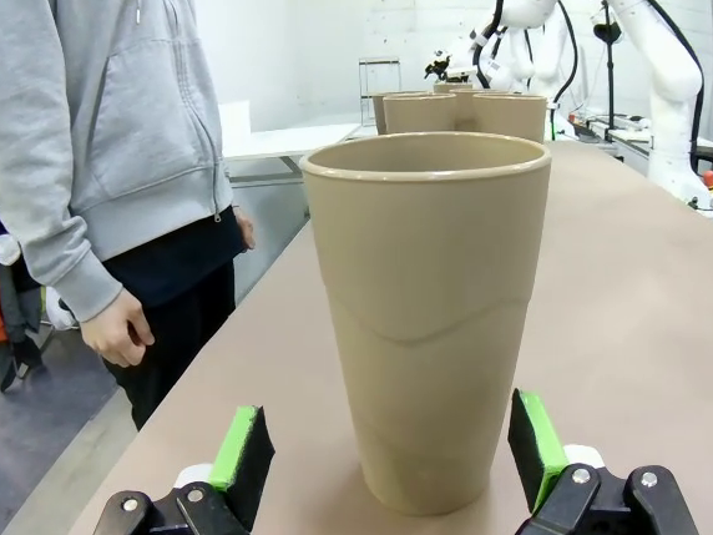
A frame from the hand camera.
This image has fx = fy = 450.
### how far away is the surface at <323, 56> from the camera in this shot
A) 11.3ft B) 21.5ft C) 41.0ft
A)

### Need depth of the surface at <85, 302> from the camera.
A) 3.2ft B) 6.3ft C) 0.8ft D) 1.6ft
D)

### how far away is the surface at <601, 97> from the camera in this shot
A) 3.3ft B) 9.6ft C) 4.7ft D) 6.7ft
B)

